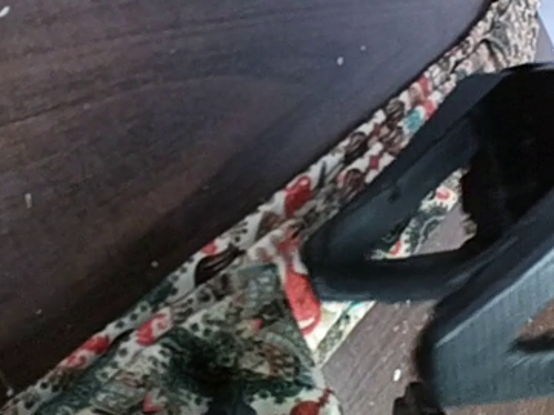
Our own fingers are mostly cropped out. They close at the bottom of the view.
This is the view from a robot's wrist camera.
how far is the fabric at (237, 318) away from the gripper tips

25mm

